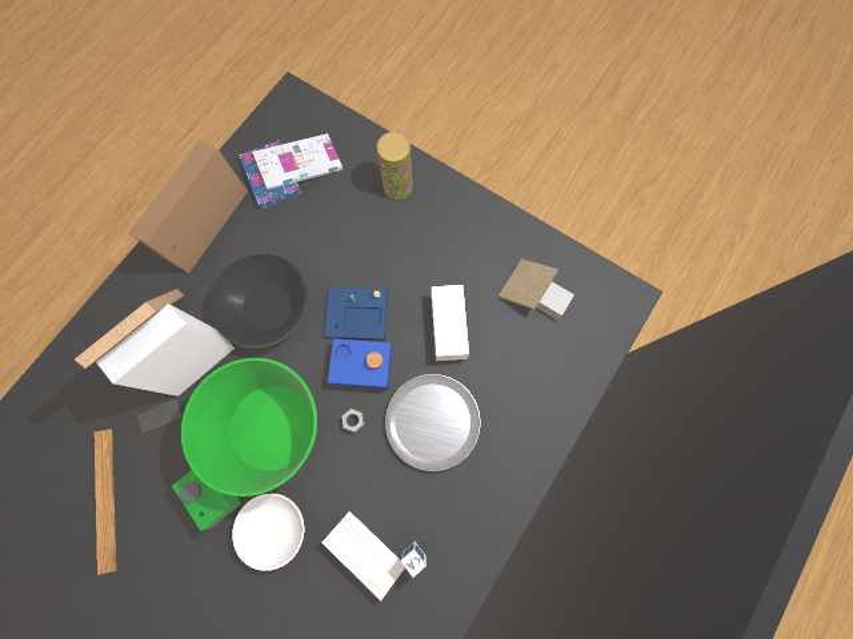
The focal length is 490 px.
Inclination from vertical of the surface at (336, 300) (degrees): 90
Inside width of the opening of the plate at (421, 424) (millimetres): 150
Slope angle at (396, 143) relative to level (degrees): 1
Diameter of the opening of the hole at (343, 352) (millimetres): 26
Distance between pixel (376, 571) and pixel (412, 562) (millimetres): 78
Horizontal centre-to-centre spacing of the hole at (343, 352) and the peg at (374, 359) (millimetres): 55
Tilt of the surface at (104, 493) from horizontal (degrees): 1
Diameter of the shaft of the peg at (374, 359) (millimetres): 25
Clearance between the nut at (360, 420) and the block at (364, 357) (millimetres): 37
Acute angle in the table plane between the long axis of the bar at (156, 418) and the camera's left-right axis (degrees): 24
